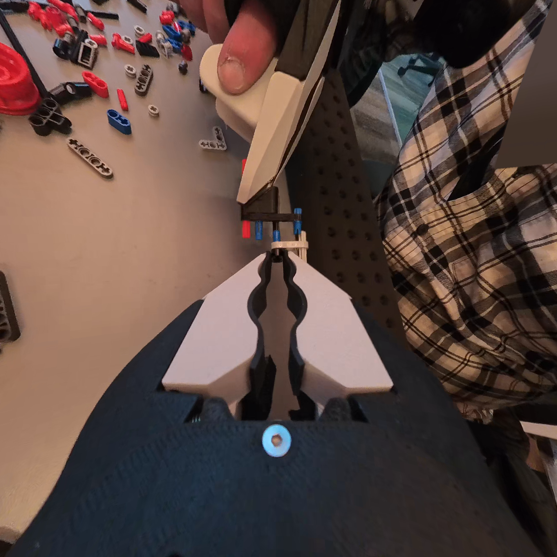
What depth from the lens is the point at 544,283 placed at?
0.577 ft

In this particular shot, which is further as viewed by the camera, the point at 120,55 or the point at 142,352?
the point at 120,55

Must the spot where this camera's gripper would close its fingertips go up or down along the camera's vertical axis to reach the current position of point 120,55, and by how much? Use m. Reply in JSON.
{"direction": "up", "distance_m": 0.160}

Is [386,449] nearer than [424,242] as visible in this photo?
Yes

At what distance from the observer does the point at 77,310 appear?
0.132 meters

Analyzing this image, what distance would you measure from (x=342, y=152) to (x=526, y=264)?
19.0 cm

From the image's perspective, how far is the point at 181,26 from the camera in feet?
0.706

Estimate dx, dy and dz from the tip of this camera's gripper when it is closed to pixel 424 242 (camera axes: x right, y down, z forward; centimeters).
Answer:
(15.0, -2.1, 8.9)

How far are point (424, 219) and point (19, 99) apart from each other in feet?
1.054

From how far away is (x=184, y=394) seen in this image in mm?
62

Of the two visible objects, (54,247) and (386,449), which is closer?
(386,449)

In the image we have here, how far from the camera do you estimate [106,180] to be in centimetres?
15.7

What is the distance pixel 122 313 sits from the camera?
14.1 cm

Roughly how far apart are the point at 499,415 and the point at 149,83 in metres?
0.735

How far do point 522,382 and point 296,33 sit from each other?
0.391 meters

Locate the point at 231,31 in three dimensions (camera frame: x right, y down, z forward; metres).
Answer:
(-0.022, -0.118, 0.112)

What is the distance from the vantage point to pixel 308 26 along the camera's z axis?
0.335ft

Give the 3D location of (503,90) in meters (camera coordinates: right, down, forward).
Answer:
(0.183, -0.153, 0.190)

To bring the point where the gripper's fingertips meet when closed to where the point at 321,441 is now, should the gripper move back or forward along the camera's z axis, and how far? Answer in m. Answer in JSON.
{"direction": "back", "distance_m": 0.103}

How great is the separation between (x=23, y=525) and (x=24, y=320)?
9.1 centimetres

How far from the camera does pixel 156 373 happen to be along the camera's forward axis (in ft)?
0.219

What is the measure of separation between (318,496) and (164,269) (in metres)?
0.151

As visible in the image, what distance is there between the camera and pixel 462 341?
0.819 ft

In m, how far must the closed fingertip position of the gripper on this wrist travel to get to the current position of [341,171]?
0.146

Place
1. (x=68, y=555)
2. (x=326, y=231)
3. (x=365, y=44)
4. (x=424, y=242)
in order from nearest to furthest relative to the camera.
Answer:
(x=68, y=555), (x=326, y=231), (x=424, y=242), (x=365, y=44)

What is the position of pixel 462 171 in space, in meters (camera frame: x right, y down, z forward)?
(0.172, -0.099, 0.218)

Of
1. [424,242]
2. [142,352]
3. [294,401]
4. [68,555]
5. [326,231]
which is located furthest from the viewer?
[424,242]
